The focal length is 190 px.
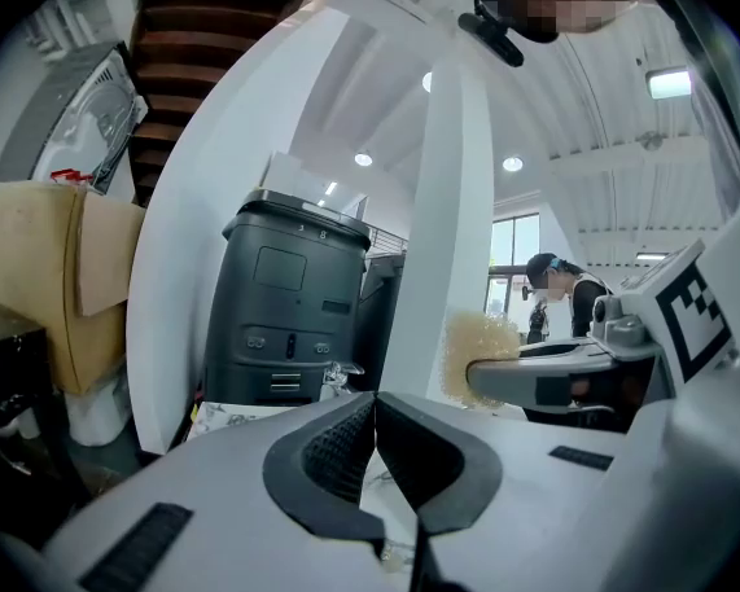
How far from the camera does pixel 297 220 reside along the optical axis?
0.648 m

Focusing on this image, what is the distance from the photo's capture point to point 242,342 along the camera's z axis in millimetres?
568

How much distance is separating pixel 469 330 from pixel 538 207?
260.92 inches

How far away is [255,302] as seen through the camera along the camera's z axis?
589 millimetres

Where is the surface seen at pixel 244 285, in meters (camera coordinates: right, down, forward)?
(-0.408, -0.034, 0.574)

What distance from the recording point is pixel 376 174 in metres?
4.740

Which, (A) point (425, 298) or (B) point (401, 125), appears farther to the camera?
(B) point (401, 125)

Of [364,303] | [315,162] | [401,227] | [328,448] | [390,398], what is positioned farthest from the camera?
[401,227]

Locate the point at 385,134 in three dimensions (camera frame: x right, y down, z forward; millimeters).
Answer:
(346, -3664, 3684)

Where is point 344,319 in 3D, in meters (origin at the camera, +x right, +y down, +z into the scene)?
(-0.103, 0.092, 0.766)

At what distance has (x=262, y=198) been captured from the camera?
55.7 cm

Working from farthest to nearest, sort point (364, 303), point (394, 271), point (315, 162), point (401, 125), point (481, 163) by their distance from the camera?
1. point (315, 162)
2. point (401, 125)
3. point (364, 303)
4. point (394, 271)
5. point (481, 163)

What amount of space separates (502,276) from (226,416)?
21.058ft

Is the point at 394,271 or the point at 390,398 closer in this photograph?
the point at 390,398

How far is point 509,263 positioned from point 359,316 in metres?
5.767

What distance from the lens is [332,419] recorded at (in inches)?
2.93

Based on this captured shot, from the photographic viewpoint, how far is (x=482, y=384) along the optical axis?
0.419 feet

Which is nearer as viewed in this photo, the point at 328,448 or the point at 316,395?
the point at 328,448

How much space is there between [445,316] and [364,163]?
17.272 ft

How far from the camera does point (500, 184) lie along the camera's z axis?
4355 mm

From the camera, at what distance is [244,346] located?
570 millimetres

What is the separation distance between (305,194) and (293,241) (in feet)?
16.147

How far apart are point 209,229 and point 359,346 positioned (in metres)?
0.997
